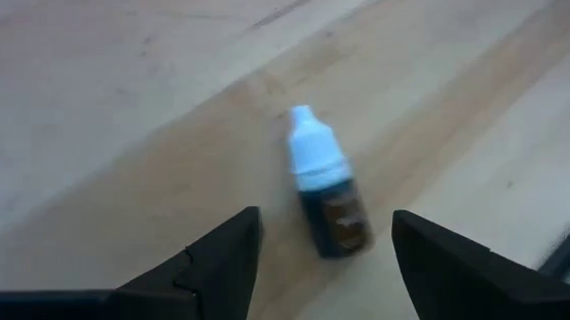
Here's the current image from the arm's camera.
how far away is the small bottle at (325, 193) from the camera in this shot
Measure in meters.
Answer: 0.098 m
Find the distance between pixel (262, 167) and the camera. Measure in meters.
Answer: 0.111 m
Tell me how far into the scene pixel (295, 22) sits, measured from the camera. Measure in meters.
Answer: 0.114 m
If you measured from the camera, would pixel (184, 225) or pixel (569, 183) be closer?
Answer: pixel (184, 225)
